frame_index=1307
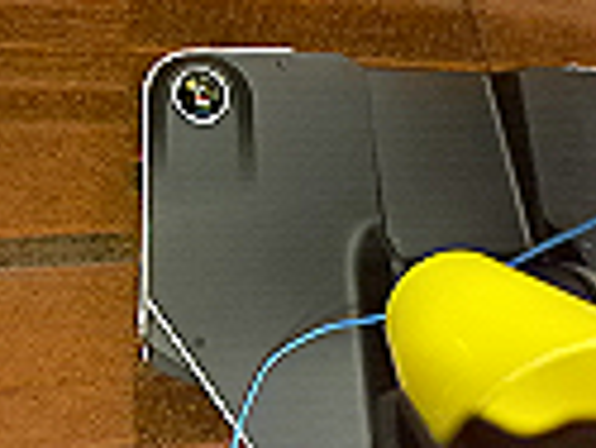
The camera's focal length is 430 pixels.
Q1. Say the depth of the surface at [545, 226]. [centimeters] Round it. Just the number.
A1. 47

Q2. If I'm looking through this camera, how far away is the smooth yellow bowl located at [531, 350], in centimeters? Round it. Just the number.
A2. 13

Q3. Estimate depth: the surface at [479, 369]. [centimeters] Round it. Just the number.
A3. 13

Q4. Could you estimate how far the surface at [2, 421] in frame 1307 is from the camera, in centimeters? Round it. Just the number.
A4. 61

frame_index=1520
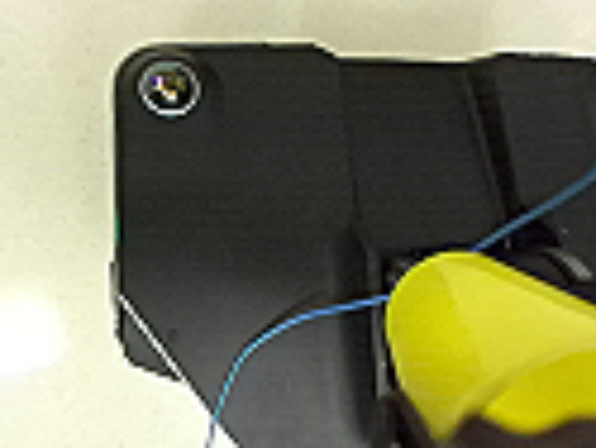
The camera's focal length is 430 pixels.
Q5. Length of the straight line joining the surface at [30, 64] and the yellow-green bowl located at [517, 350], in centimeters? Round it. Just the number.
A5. 78

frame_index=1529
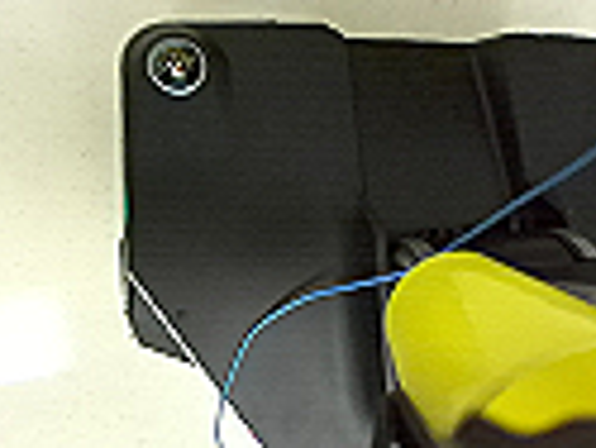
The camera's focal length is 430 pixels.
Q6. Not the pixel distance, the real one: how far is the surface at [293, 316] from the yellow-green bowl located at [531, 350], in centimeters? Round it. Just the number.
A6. 30

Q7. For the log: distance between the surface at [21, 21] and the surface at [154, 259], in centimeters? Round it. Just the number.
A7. 53

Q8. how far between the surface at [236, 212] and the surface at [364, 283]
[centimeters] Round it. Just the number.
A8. 14

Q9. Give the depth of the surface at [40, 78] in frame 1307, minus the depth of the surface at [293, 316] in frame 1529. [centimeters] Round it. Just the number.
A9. 25

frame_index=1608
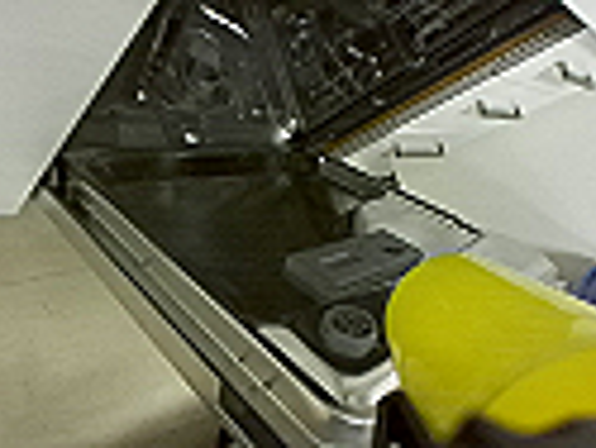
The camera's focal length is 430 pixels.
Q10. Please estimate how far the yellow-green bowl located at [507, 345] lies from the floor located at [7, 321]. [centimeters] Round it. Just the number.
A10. 88

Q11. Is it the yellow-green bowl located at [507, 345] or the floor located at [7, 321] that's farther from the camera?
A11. floor

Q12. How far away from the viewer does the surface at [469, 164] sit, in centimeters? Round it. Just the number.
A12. 138

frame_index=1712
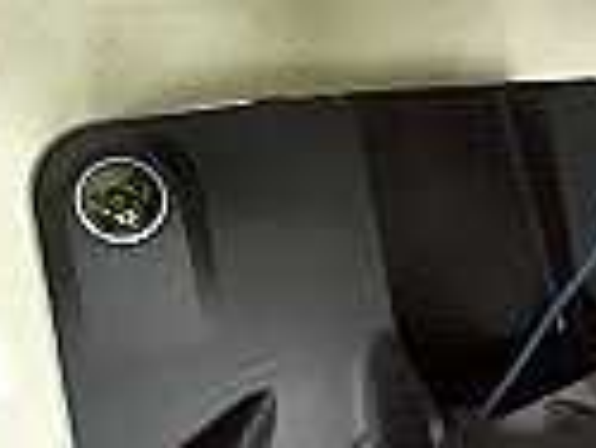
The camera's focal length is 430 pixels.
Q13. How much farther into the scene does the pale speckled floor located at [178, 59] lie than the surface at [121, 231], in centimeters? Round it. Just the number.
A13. 28

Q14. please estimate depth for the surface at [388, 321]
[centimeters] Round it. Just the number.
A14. 32

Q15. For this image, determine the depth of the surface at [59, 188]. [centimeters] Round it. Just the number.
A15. 28

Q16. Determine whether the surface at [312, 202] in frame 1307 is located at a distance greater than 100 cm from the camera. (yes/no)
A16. no

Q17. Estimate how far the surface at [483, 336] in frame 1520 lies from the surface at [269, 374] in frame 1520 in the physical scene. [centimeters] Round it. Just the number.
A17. 28

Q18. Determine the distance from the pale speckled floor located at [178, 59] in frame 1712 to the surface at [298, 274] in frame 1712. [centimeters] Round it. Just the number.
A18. 37

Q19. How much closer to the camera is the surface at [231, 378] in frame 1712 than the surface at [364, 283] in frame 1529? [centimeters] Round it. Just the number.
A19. 9

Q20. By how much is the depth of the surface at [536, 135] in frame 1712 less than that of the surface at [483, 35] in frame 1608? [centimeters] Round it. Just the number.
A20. 36

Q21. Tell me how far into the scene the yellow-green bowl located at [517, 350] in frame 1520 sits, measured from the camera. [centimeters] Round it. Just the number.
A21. 13

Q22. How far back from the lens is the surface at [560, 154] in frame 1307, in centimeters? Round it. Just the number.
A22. 49

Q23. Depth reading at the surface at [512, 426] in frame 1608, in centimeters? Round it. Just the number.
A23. 8

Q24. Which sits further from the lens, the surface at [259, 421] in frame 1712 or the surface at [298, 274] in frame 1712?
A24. surface at [298, 274] in frame 1712

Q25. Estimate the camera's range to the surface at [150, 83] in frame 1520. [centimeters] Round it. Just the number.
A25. 42

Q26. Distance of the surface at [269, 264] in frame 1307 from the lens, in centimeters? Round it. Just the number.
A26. 41

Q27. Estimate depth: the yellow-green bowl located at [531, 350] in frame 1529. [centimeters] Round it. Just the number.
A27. 11

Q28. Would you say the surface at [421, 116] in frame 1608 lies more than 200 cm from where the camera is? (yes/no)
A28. no

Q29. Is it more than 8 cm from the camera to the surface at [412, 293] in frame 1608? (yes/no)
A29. yes

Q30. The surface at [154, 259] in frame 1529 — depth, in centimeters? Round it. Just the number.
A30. 40

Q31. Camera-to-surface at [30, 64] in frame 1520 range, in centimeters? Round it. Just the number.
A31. 69

